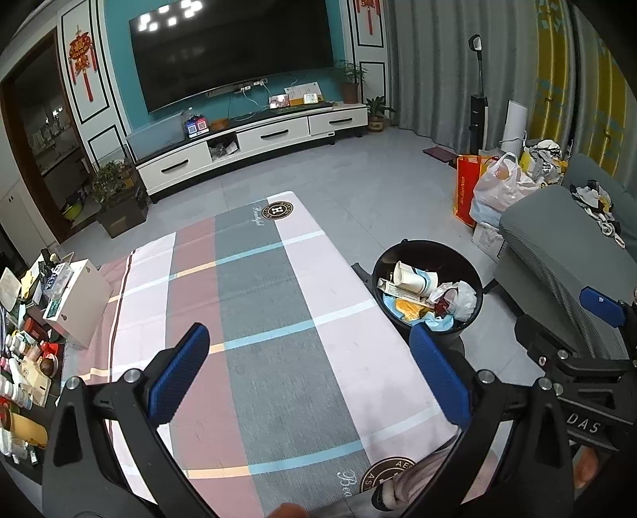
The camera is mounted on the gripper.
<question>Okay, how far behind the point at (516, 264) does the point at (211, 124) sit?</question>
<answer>100.7 centimetres.</answer>
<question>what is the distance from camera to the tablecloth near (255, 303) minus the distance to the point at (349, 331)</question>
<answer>5.9 centimetres.</answer>
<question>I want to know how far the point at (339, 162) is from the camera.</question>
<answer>177.6 centimetres.</answer>
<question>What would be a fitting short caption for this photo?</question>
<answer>Robot grippers in a cluttered living room</answer>
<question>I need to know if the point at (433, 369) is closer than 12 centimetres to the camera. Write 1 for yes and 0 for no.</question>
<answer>1</answer>
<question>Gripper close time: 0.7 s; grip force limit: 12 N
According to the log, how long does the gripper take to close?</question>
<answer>The gripper takes 0.7 s to close.</answer>
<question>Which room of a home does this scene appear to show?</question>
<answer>A living room</answer>
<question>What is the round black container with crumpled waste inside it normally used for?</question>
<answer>Holding rubbish</answer>
